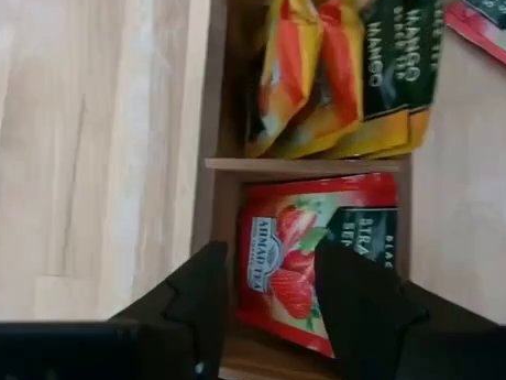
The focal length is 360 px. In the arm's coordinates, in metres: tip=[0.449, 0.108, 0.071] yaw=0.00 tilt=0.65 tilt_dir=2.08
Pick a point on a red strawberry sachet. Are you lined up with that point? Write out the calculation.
Red strawberry sachet: at (339, 209)
Where the gripper would land if lowered straight down: (292, 249)
Offset right in the picture ≈ 0.019 m
Offset up in the picture ≈ 0.013 m
Picture right, in the arm's axes = (cos(yaw), sin(yaw)) = (cos(0.00), sin(0.00)) = (1.000, 0.000)
Picture up, in the arm's axes = (-sin(yaw), cos(yaw)) = (0.000, 1.000)
Move = offset right * picture right + offset up * picture up = 0.019 * (1.000, 0.000) + 0.013 * (0.000, 1.000) = (0.019, 0.013) m
Goal = tip + move = (0.449, 0.108) + (0.019, 0.013) = (0.468, 0.121) m
Distance to move = sqrt(0.019^2 + 0.013^2) = 0.023 m
Lined up (within 0.02 m)? 0.023 >= 0.02, so no
